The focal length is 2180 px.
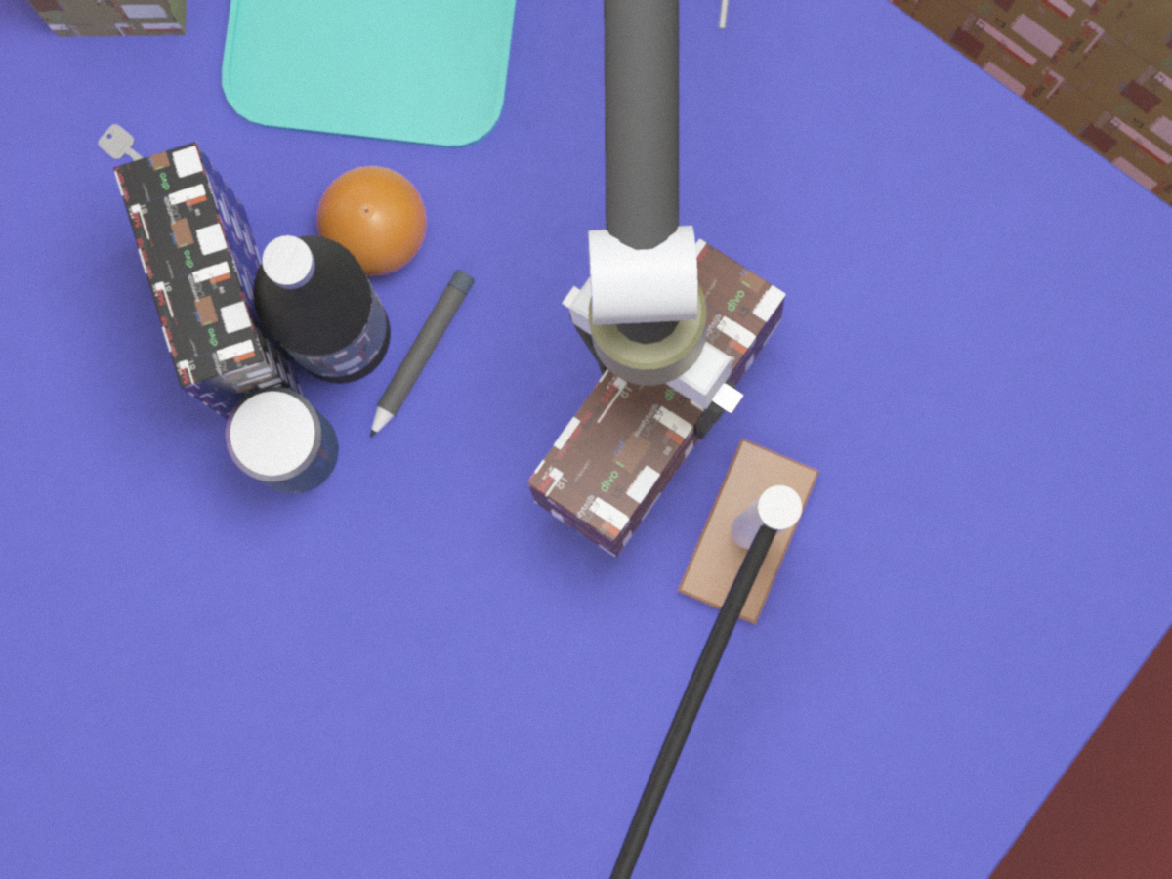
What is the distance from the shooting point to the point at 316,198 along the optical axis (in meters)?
1.643

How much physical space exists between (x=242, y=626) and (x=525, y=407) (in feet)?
0.870

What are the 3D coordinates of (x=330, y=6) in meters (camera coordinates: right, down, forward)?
(-0.194, -0.329, 1.655)

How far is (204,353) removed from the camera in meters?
1.418

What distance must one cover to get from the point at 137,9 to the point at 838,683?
71.3 centimetres

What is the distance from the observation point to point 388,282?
1.637 metres

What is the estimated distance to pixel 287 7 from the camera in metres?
1.655

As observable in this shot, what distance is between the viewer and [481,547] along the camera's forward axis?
63.66 inches

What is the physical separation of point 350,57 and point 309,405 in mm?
304

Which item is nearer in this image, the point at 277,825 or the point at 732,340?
the point at 732,340

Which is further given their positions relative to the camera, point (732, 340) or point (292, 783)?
point (292, 783)

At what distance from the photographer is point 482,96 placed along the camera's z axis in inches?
64.90

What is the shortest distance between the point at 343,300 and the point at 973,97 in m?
0.536

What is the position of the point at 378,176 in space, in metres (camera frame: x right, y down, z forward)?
(-0.151, -0.191, 1.579)

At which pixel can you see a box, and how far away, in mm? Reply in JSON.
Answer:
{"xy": [202, 276], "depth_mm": 1423}

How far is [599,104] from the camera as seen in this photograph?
165.1 centimetres

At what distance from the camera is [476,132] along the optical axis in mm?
1646

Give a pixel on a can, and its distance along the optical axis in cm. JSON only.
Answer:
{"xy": [281, 440], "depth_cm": 150.2}

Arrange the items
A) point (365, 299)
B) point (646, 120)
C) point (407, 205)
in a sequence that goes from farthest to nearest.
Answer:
point (407, 205), point (365, 299), point (646, 120)
